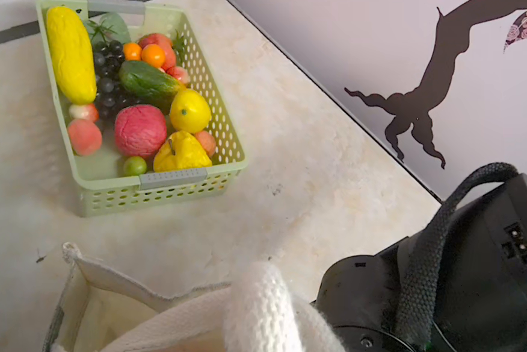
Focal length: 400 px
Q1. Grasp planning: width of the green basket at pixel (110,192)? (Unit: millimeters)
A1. 217 mm

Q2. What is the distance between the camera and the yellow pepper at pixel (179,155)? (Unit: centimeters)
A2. 50.5 cm

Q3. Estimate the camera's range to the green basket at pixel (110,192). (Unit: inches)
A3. 17.9 in

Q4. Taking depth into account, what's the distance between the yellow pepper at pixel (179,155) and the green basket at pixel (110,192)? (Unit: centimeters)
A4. 9.3 cm

